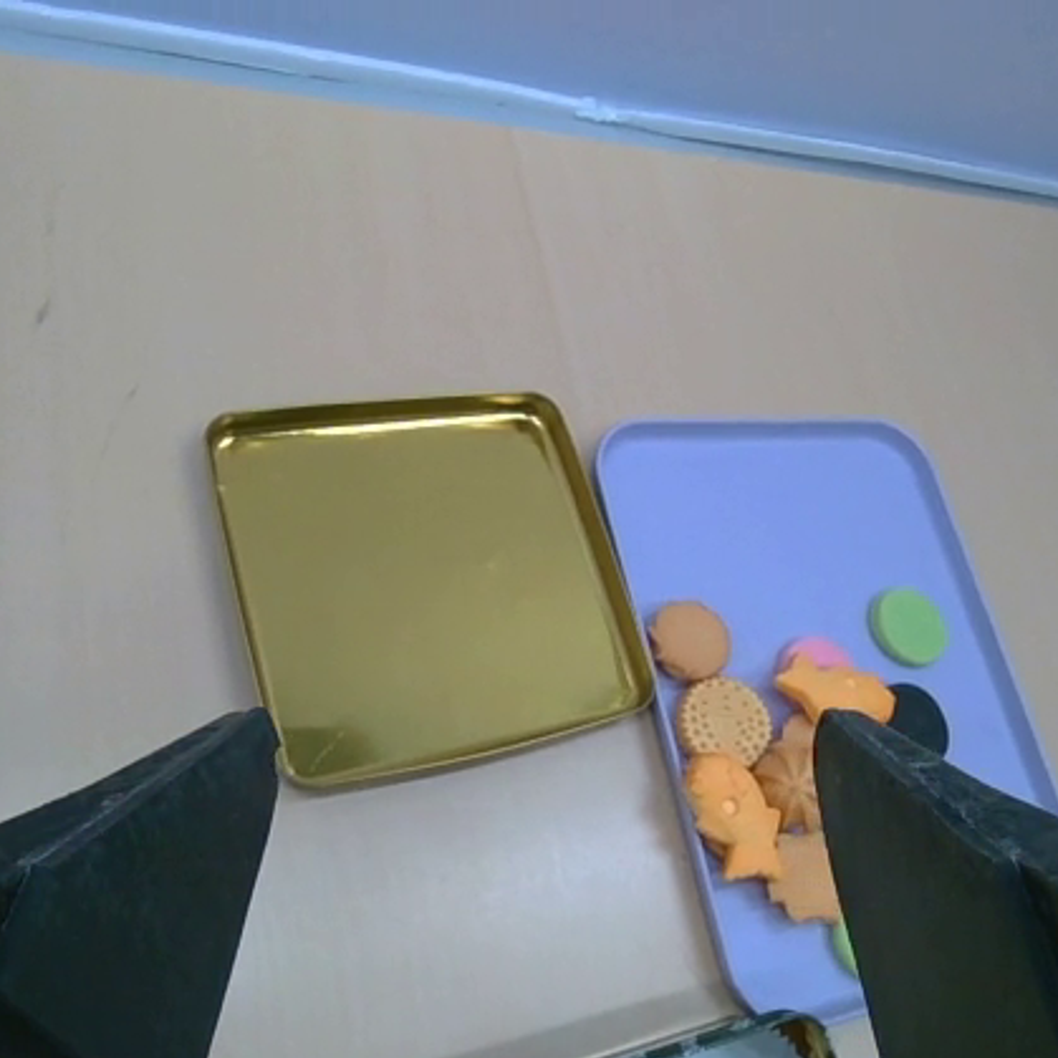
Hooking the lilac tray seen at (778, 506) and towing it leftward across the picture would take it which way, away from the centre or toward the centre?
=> toward the centre
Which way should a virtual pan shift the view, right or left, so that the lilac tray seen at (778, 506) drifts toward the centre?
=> right
